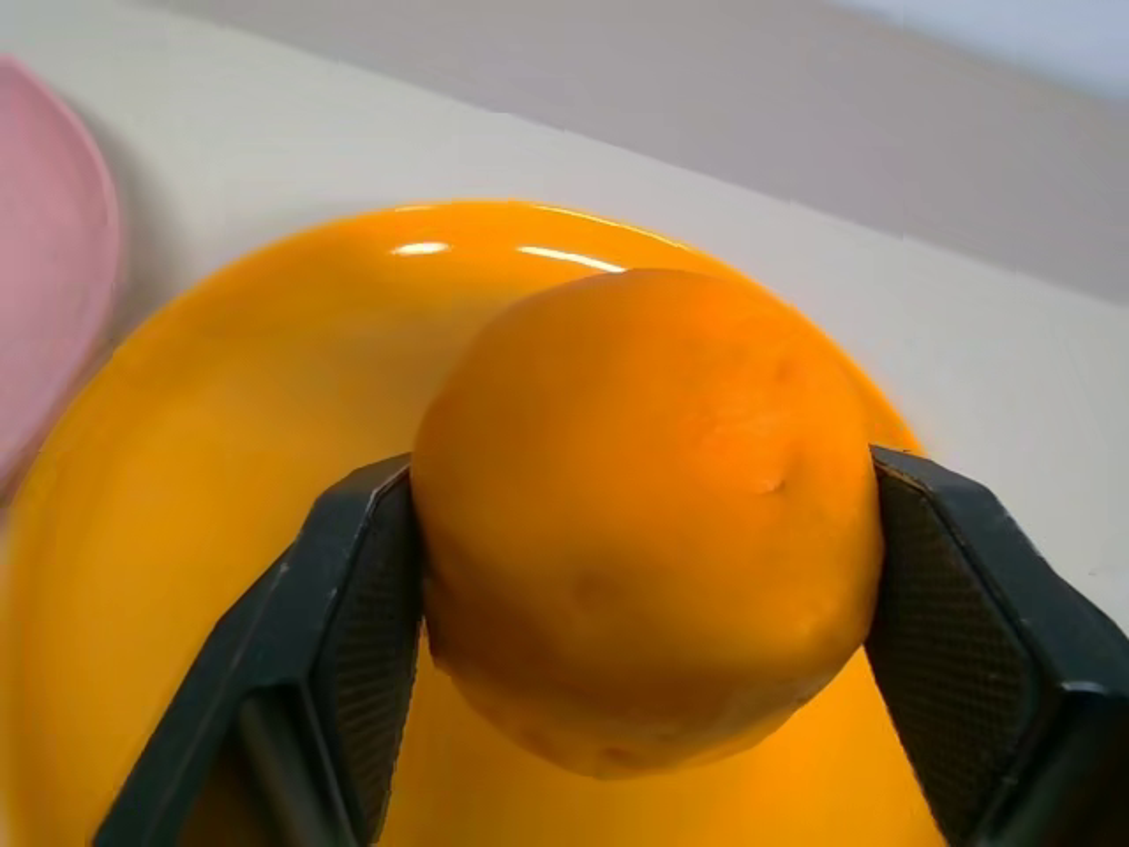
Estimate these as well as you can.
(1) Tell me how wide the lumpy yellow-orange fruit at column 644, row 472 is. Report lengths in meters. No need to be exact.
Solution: 0.05 m
